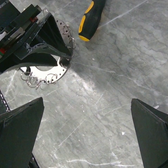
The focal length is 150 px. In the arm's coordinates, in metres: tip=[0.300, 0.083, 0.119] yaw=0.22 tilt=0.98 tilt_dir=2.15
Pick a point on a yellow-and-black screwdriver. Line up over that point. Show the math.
Yellow-and-black screwdriver: pixel (90, 19)
Where the gripper would land: (121, 96)
Error right in the image ≈ -0.040 m
Error up in the image ≈ 0.123 m
Image right, in the arm's axes = (cos(yaw), sin(yaw)) = (cos(0.22), sin(0.22)) = (0.976, 0.218)
Image up, in the arm's axes = (-sin(yaw), cos(yaw)) = (-0.218, 0.976)
Move = error right · image right + error up · image up = -0.040 · (0.976, 0.218) + 0.123 · (-0.218, 0.976) = (-0.066, 0.111) m
Goal = tip + move = (0.300, 0.083) + (-0.066, 0.111) = (0.234, 0.194) m
Distance to move = √((-0.066)² + 0.111²) = 0.129 m
Lined up already (within 0.02 m)? 0.129 ≥ 0.02, so no
